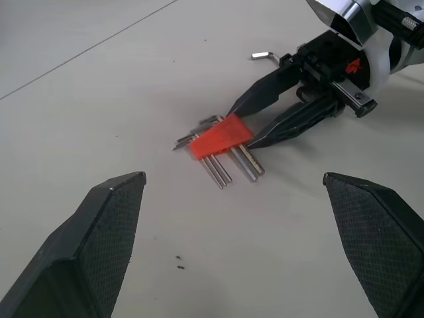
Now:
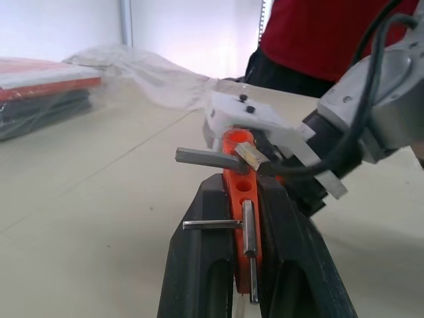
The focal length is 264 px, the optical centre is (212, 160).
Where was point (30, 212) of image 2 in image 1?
[107, 36]
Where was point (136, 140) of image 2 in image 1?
out of view
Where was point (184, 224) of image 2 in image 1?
on the gripper
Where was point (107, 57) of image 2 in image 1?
out of view
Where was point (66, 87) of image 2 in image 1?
out of view
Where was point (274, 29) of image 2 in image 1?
out of view
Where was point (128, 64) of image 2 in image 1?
out of view
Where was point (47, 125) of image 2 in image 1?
out of view
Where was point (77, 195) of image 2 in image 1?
[140, 27]
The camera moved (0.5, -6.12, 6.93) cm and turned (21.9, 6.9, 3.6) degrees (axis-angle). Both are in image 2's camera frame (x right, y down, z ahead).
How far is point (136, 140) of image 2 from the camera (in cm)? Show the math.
Match in image 1: out of view, so can't triangulate
Depth ≈ 36.8 cm
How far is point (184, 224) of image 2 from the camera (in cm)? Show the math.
Match in image 1: it moves with the camera, so can't triangulate
Depth ≈ 6.5 cm
